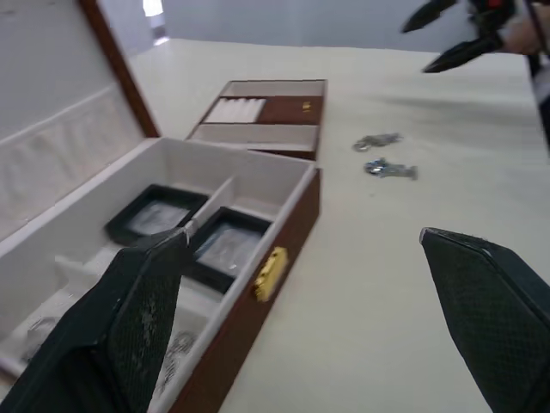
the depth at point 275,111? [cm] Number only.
43.8
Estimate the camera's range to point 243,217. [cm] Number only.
29.6
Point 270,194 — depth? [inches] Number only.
12.5
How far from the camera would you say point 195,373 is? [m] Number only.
0.164
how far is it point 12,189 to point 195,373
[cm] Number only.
20.4
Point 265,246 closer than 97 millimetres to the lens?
No
